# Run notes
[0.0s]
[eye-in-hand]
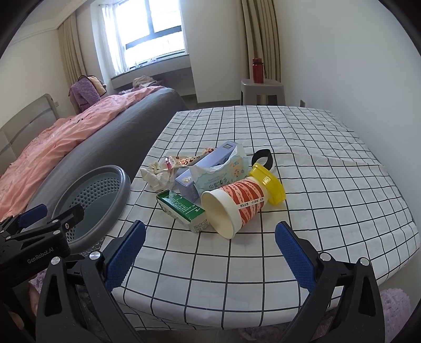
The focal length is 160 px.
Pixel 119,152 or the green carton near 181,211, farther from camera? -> pixel 119,152
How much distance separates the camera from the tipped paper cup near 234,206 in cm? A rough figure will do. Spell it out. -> nineteen centimetres
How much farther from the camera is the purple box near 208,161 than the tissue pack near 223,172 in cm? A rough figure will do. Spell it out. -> four centimetres
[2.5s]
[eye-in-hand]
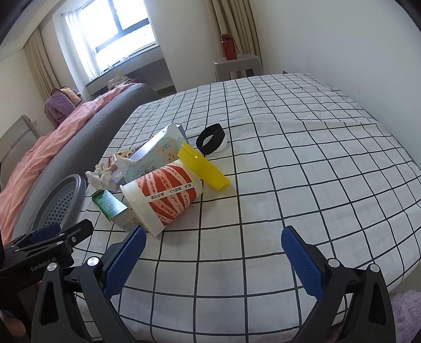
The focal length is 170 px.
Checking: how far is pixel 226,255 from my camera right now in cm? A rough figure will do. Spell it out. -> sixteen centimetres
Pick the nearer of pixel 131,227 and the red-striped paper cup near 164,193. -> the red-striped paper cup near 164,193
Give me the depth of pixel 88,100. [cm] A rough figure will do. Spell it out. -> two hundred centimetres
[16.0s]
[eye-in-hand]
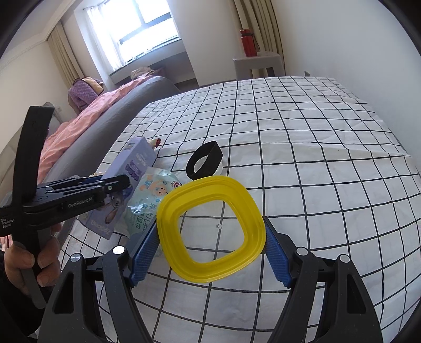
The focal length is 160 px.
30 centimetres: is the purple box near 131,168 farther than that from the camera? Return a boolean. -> false
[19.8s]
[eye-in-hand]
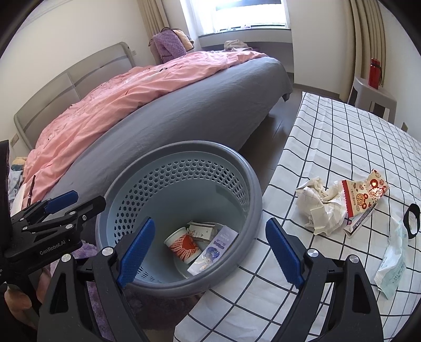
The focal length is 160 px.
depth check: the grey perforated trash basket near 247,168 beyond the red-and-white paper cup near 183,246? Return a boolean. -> false
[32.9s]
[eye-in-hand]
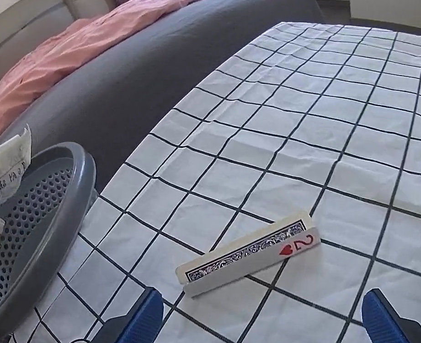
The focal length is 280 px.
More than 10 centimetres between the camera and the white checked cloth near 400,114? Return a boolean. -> true
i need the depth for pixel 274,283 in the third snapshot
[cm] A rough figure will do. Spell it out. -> eleven centimetres
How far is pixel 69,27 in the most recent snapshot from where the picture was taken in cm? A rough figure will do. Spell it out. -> one hundred seventy-eight centimetres
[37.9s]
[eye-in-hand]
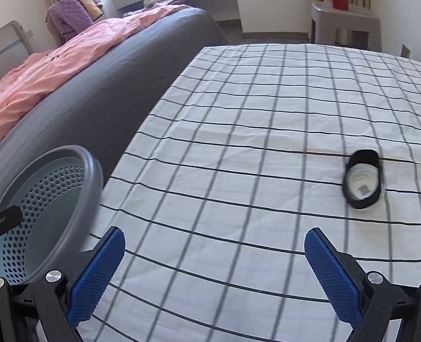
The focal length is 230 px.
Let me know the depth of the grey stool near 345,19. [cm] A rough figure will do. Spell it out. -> sixty-two centimetres
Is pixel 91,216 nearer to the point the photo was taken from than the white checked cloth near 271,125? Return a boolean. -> true
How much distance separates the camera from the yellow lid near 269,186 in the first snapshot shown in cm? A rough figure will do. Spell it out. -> twenty-two centimetres
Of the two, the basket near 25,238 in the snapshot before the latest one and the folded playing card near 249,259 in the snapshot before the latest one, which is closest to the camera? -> the folded playing card
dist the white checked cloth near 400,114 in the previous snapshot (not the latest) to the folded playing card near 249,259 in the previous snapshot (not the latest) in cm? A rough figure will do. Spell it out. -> nineteen centimetres
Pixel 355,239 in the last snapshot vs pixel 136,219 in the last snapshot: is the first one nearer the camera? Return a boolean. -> true
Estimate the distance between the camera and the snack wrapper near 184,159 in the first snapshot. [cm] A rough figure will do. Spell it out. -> thirty-three centimetres
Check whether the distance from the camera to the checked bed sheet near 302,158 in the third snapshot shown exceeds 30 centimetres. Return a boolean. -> false
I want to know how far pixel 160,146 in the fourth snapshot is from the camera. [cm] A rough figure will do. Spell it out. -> thirty-eight centimetres
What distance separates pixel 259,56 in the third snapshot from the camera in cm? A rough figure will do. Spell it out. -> sixty-nine centimetres
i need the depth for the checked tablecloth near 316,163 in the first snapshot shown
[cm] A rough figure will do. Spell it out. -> thirty-two centimetres
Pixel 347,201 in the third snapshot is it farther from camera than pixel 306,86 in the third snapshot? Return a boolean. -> false
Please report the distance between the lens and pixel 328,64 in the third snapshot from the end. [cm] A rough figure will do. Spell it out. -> one hundred six centimetres
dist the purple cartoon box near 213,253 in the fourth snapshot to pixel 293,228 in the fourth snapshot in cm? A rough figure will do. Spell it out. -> twenty-three centimetres
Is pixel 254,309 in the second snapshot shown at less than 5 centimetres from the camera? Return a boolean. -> false
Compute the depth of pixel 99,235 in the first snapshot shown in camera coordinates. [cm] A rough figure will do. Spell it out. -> twenty-three centimetres
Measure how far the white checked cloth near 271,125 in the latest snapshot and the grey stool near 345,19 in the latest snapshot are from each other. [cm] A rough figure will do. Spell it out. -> seventy-six centimetres
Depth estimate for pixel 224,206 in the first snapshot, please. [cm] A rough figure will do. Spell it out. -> nineteen centimetres
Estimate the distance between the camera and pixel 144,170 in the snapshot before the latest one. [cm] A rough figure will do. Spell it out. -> twenty-five centimetres
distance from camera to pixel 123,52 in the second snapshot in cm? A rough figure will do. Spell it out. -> one hundred ninety-nine centimetres
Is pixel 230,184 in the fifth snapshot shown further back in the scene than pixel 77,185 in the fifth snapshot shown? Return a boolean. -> false
